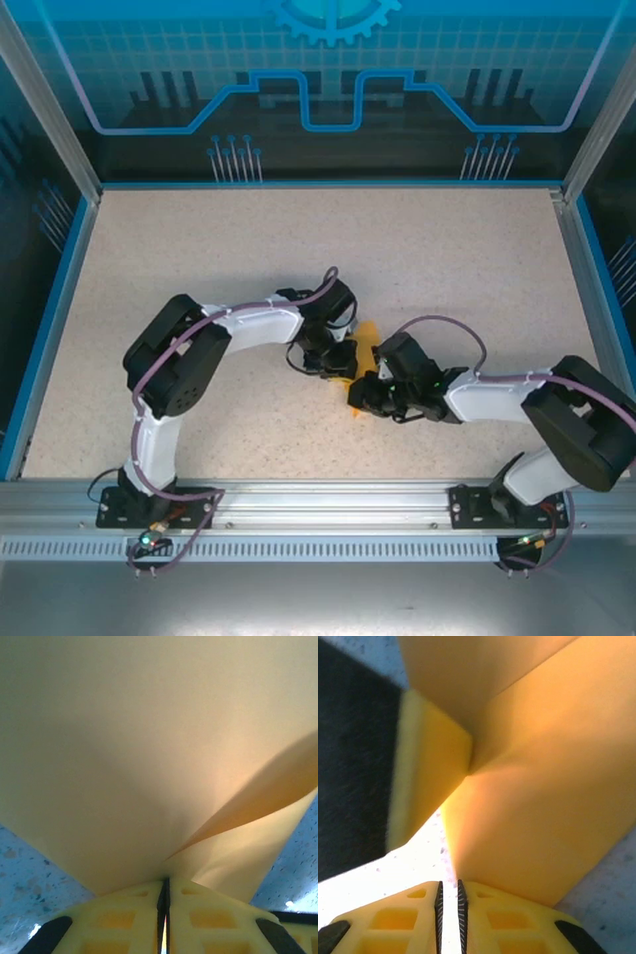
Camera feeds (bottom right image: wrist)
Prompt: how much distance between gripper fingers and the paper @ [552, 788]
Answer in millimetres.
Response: 52 mm.

